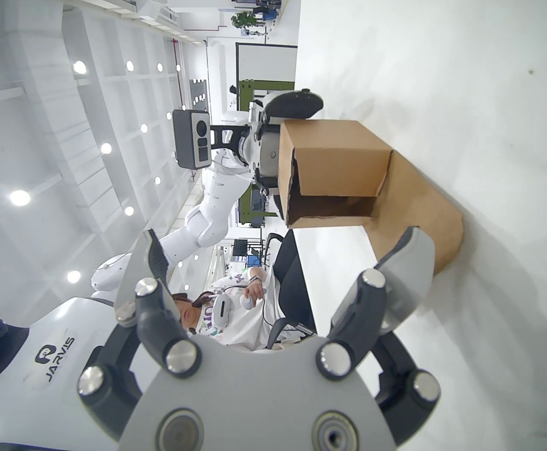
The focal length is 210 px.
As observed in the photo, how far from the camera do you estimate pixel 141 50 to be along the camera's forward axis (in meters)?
4.663

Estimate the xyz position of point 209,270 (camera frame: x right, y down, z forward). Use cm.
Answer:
(-166.2, 157.7, 549.1)

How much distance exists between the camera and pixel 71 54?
351.2 cm

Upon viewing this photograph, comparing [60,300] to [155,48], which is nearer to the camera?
[60,300]

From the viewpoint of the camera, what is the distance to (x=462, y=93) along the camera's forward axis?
95 millimetres

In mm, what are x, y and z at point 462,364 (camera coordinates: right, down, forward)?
(100, 79, 92)

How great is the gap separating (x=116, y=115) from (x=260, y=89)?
513.9cm

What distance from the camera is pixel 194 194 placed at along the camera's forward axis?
263.64 inches

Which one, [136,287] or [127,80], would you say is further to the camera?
[127,80]

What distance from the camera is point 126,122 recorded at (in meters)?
4.544

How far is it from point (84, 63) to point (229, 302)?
17.996 feet

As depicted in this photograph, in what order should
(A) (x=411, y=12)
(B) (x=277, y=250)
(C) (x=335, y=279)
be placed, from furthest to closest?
(B) (x=277, y=250) → (C) (x=335, y=279) → (A) (x=411, y=12)

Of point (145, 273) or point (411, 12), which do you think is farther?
point (411, 12)

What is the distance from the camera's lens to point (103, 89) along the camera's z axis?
3908mm

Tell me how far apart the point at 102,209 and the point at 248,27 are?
17.489 feet

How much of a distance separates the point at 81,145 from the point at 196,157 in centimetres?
525.8

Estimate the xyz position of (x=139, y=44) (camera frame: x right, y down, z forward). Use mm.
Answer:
(-3150, -4074, 4593)

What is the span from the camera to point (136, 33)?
14.620 ft

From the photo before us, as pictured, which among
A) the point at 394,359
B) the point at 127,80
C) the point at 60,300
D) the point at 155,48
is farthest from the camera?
the point at 155,48

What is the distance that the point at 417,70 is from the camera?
12.4 cm

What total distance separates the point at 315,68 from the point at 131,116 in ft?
19.167

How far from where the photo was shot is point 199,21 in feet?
16.217

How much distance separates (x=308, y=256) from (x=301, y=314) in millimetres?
477
